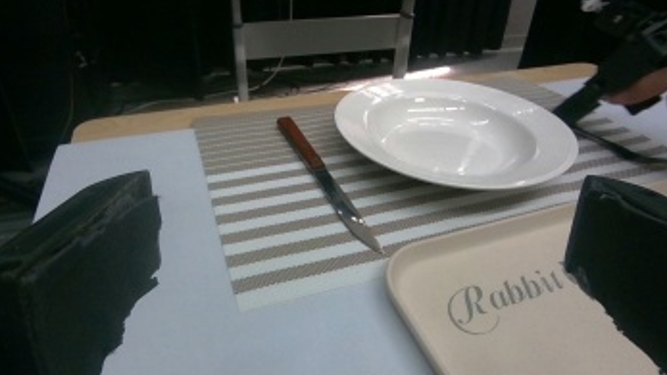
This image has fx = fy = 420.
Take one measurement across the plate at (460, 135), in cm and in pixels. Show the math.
Physical size: about 20.6 cm
Edge pixels: (334, 114), (575, 154)
Apparent size = sqrt((575 - 334)^2 + (154 - 114)^2) = 244 px
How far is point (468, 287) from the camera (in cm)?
26.2
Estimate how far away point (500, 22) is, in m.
2.633
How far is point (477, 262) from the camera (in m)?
0.280
